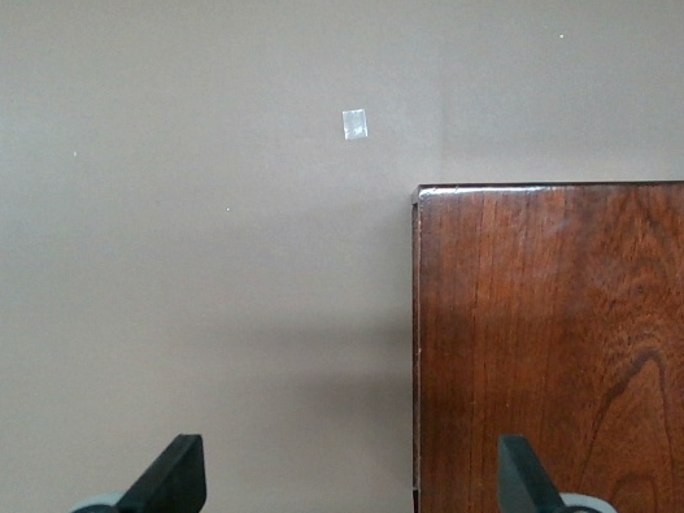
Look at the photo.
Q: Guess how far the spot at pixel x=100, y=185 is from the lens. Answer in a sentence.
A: The spot at pixel x=100, y=185 appears at a camera distance of 57.9 centimetres.
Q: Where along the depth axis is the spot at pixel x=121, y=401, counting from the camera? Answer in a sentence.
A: The spot at pixel x=121, y=401 appears at a camera distance of 60.0 centimetres.
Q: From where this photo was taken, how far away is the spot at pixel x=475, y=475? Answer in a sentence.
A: The spot at pixel x=475, y=475 appears at a camera distance of 34.9 centimetres.
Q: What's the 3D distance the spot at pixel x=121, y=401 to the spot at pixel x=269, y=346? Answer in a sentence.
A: Measured point to point, the spot at pixel x=121, y=401 and the spot at pixel x=269, y=346 are 19.5 centimetres apart.
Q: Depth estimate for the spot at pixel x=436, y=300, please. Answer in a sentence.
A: The distance from the camera to the spot at pixel x=436, y=300 is 34.0 centimetres.
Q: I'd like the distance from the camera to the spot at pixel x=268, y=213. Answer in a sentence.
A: The z-distance from the camera to the spot at pixel x=268, y=213 is 56.1 centimetres.
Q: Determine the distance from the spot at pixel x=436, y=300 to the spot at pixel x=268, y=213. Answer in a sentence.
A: The actual distance between the spot at pixel x=436, y=300 and the spot at pixel x=268, y=213 is close to 27.6 centimetres.
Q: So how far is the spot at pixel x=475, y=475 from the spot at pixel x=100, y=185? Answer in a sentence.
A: Taking depth into account, the spot at pixel x=475, y=475 and the spot at pixel x=100, y=185 are 49.3 centimetres apart.
